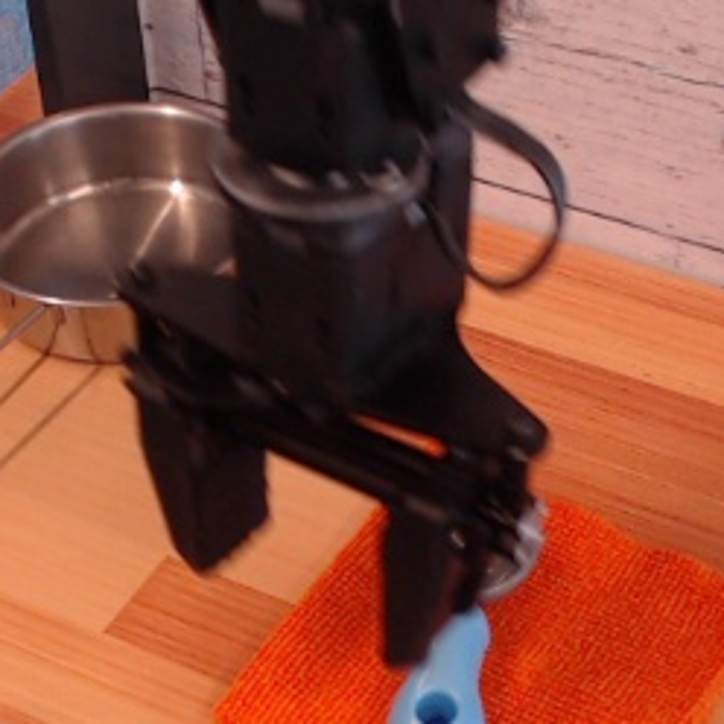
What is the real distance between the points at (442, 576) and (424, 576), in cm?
0.4
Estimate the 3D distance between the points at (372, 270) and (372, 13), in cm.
5.2
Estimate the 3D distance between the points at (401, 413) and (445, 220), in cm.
4.1
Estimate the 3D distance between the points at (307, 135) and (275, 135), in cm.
0.7
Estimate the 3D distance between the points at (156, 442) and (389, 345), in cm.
6.2
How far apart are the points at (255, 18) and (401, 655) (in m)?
0.14
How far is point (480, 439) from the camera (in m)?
0.34
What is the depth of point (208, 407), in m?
0.38
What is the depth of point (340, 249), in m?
0.32
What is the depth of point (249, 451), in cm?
40.0
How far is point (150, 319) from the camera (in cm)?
38.0
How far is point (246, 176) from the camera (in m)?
0.32
